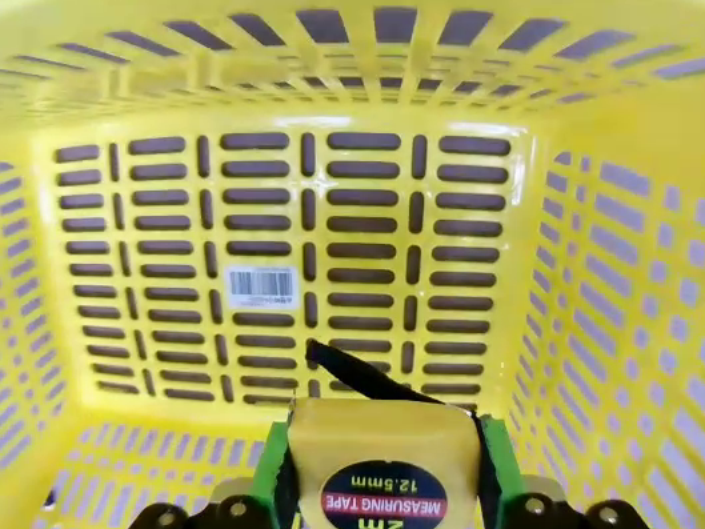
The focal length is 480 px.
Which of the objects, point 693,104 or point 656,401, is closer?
point 693,104

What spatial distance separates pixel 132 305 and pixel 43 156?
0.342 feet

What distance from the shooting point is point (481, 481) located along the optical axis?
119 mm

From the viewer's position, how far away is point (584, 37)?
7.0 cm

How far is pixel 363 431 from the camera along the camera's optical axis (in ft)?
0.41

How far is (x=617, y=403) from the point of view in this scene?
151 millimetres

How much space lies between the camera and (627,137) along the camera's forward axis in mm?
142

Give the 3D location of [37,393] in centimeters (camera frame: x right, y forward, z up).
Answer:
(-19.5, 24.6, -7.5)

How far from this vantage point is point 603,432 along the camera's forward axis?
158mm

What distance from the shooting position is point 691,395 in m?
0.11

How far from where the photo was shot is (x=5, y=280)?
0.22 m

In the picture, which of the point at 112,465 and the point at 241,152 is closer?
the point at 241,152

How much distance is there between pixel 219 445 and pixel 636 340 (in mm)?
235

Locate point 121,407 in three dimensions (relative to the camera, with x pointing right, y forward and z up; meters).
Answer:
(-0.157, 0.291, -0.093)

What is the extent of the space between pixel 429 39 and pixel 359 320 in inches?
7.39

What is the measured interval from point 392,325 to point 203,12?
0.682 ft

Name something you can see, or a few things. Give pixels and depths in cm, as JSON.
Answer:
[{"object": "yellow tape measure", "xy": [381, 476], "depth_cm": 12.2}]

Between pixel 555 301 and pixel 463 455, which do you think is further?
pixel 555 301
